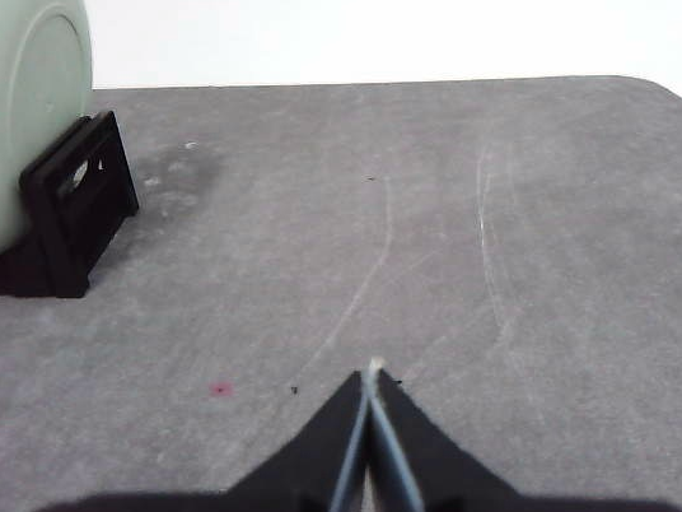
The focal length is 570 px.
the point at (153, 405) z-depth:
0.28m.
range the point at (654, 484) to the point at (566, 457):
0.04m.
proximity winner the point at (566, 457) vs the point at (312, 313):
The point at (566, 457).
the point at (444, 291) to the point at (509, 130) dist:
0.29m.
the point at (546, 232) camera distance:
0.41m.
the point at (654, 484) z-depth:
0.23m.
